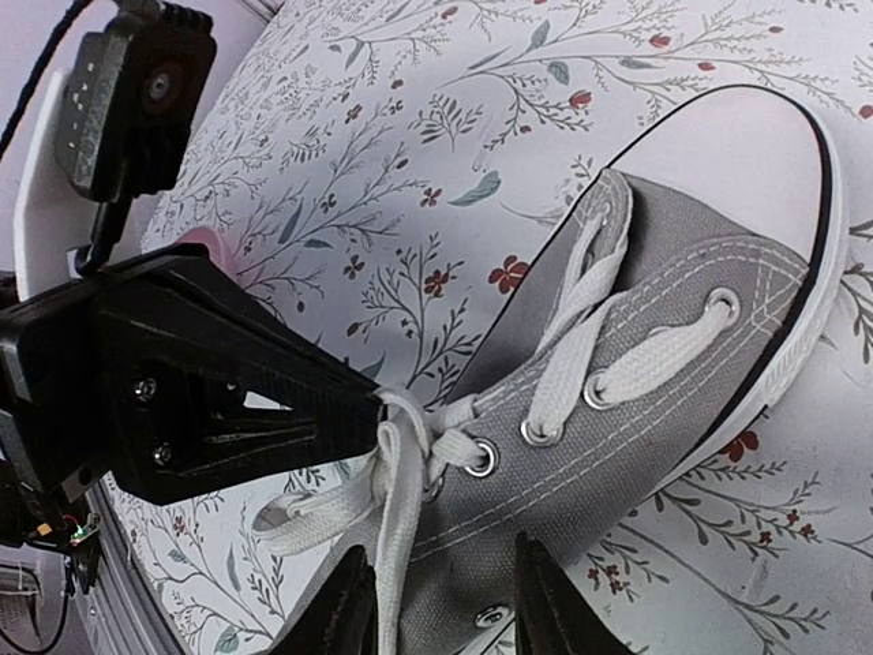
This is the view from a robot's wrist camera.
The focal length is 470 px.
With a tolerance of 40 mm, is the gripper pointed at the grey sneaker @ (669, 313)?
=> No.
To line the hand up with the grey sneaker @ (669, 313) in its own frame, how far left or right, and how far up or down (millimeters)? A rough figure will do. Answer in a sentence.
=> It's 50 mm right and 49 mm up.
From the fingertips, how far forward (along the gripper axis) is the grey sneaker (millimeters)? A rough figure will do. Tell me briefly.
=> Close to 24 mm.
